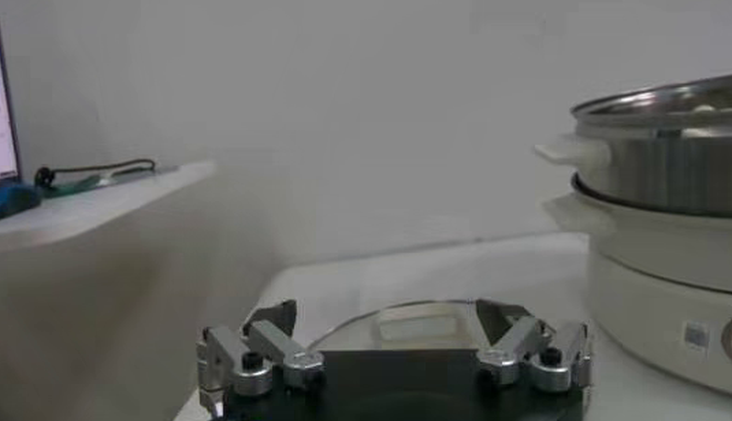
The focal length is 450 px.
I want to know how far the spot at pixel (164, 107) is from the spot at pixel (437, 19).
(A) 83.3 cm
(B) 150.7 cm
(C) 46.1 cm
(C)
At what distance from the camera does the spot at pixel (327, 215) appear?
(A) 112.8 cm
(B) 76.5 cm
(B)
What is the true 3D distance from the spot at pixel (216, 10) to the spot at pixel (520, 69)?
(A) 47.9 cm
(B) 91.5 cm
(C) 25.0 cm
(A)
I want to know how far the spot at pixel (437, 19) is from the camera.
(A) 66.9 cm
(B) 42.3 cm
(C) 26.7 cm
(A)
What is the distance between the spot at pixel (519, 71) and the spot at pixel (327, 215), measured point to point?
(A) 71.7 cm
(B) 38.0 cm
(B)
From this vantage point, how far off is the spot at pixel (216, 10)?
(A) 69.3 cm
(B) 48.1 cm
(A)
